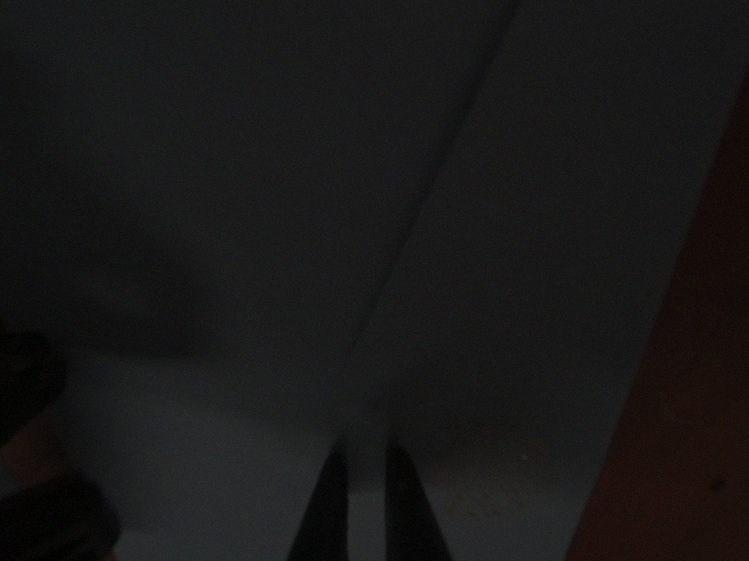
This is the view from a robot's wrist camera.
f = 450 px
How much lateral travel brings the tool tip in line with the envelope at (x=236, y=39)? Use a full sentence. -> The left/right displacement of the envelope at (x=236, y=39) relative to the tool tip is 15 mm to the left.
